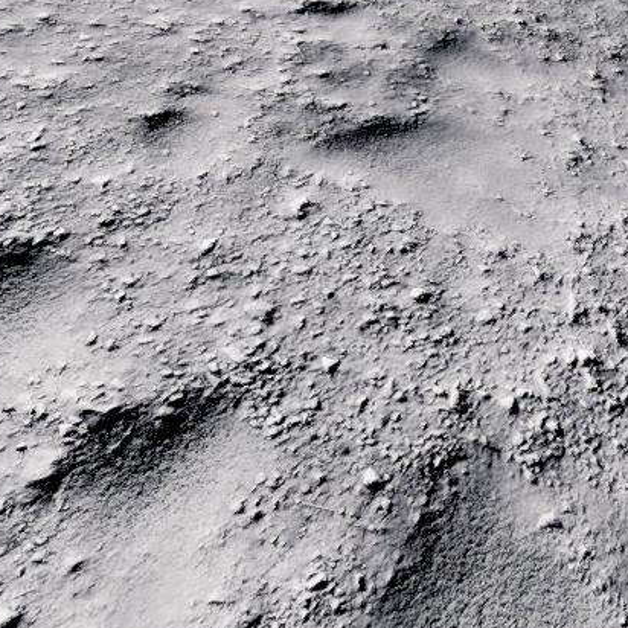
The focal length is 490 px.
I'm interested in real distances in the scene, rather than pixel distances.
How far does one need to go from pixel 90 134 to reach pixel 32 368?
1538 mm

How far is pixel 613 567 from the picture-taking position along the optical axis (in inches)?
70.1

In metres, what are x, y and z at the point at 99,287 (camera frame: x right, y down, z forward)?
(-0.95, -0.13, 2.31)

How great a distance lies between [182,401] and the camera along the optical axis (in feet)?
6.65

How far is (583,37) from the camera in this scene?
476 cm

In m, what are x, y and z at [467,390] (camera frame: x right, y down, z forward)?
(0.70, 0.34, 2.16)

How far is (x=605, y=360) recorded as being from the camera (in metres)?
2.33

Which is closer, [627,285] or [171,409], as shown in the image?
[171,409]

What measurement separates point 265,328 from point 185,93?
1.96 metres

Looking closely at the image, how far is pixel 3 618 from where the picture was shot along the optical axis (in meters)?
1.60

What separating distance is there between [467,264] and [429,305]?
40 centimetres

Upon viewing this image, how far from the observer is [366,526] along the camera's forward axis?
5.90ft

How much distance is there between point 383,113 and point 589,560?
9.60 feet

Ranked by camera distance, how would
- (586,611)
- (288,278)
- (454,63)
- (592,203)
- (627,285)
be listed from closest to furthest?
(586,611) → (288,278) → (627,285) → (592,203) → (454,63)

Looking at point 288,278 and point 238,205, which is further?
point 238,205

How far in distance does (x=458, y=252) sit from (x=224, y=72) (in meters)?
2.17

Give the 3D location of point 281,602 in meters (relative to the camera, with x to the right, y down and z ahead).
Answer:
(-0.09, 0.93, 1.65)

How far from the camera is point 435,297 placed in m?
2.45

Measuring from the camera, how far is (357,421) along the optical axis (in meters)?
2.03

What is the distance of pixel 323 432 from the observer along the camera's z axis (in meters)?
1.99

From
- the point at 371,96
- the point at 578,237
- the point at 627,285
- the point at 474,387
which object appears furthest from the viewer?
the point at 371,96

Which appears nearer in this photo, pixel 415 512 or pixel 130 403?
pixel 415 512

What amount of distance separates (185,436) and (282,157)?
179cm
